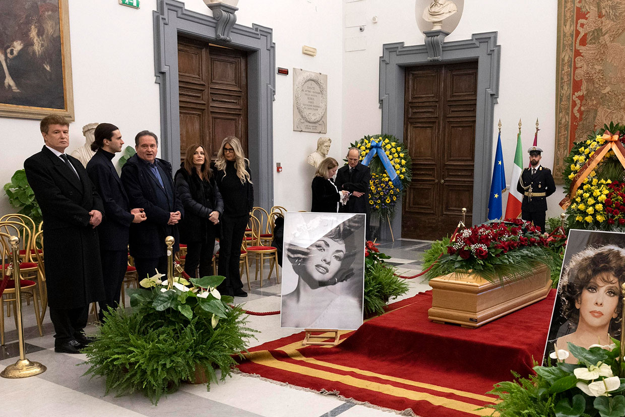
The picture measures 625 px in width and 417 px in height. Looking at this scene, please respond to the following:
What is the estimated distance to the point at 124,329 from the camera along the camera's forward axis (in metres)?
3.24

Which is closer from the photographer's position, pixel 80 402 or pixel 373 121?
pixel 80 402

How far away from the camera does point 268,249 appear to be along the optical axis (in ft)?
20.5

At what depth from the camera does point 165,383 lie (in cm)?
318

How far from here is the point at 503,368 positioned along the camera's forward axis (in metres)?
3.37

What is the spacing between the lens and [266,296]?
5.73 meters

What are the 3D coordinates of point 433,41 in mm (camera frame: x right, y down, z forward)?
(1976, -2739, 9125)

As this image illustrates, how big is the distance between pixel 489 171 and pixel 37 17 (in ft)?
22.0

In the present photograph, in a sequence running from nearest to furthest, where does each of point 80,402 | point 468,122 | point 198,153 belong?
1. point 80,402
2. point 198,153
3. point 468,122

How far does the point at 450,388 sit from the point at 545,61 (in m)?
6.68

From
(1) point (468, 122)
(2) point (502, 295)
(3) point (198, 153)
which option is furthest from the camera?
(1) point (468, 122)

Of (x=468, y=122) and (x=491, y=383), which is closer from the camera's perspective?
(x=491, y=383)

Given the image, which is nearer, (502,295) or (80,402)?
(80,402)

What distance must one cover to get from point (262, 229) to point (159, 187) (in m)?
3.97

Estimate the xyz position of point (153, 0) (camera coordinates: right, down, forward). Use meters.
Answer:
(-1.96, -2.56, 6.88)

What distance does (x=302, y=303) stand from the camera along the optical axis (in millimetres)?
4004

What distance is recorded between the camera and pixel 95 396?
126 inches

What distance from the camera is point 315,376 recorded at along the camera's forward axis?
3.45m

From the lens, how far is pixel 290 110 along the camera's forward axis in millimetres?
9086

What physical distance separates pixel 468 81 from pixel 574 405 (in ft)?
26.7

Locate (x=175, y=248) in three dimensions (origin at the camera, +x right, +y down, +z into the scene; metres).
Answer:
(-1.15, 0.34, 4.70)

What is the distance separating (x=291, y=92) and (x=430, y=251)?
384cm

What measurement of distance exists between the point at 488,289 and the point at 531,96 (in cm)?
568
